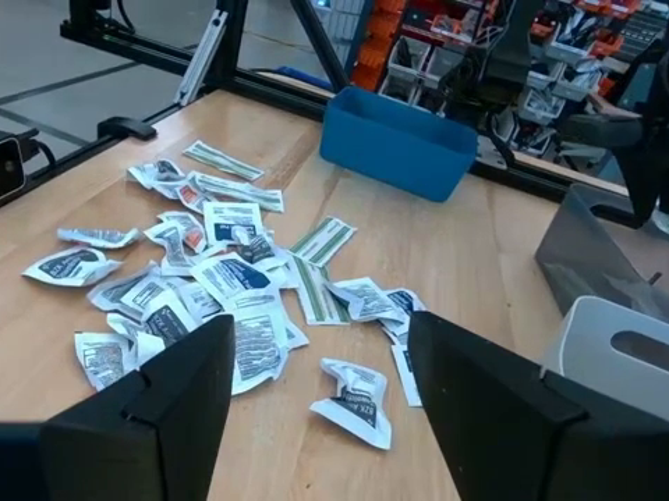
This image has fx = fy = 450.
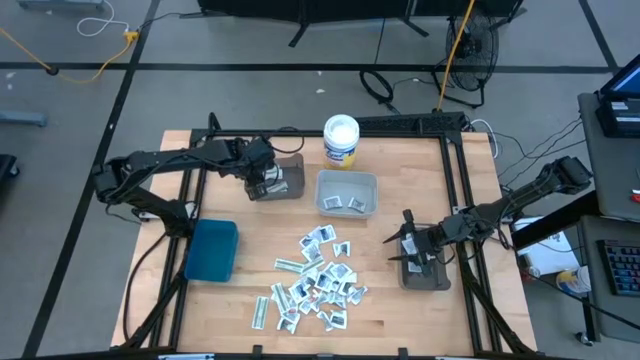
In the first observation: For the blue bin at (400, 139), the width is 0.178 m.
